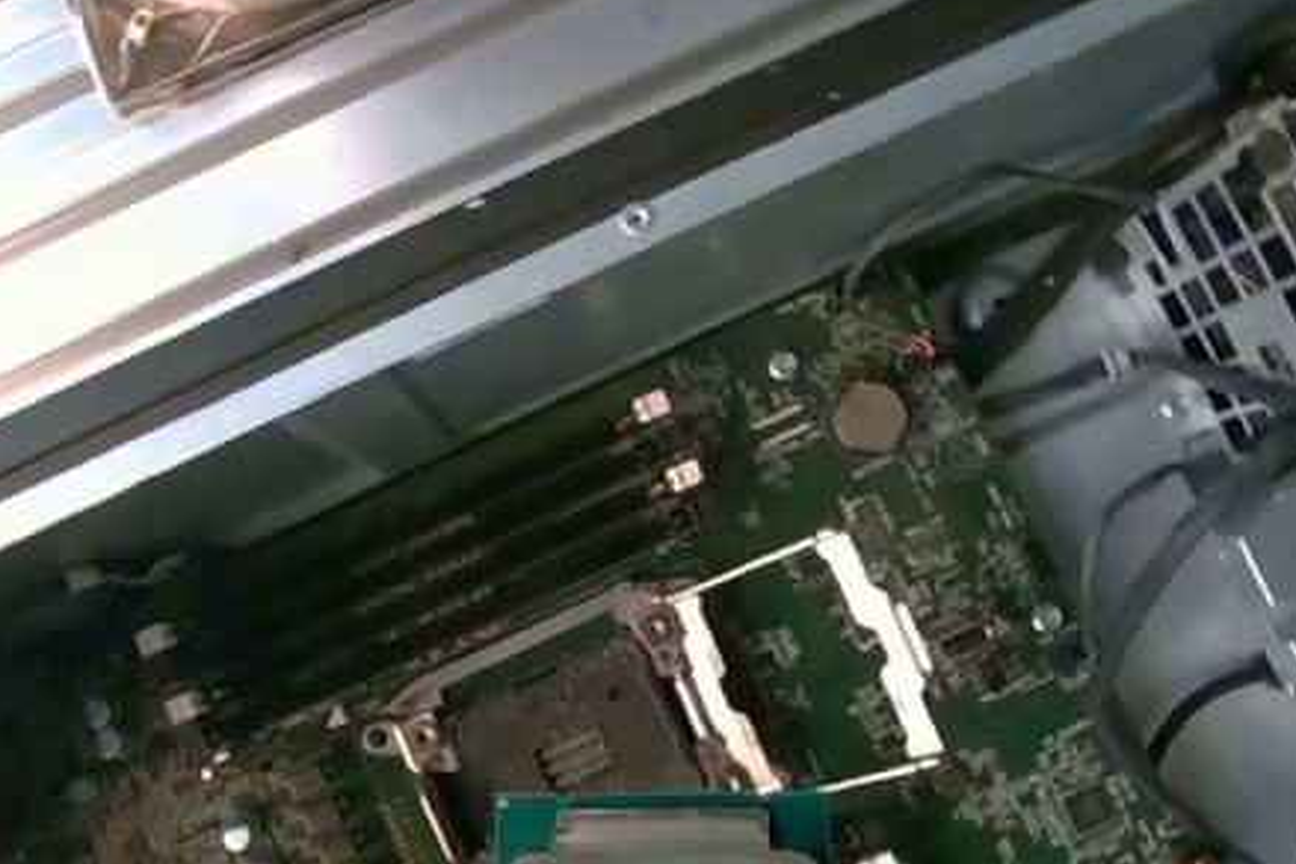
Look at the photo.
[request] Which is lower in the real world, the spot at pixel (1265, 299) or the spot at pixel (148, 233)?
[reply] The spot at pixel (148, 233)
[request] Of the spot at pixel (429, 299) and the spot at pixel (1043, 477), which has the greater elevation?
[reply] The spot at pixel (429, 299)
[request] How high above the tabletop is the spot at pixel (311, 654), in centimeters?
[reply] About 2.0 cm
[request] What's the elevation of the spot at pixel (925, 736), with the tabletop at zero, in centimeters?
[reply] About 1.7 cm
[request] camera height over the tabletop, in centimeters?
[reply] About 34.6 cm
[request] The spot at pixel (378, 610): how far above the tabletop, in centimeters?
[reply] About 2.0 cm
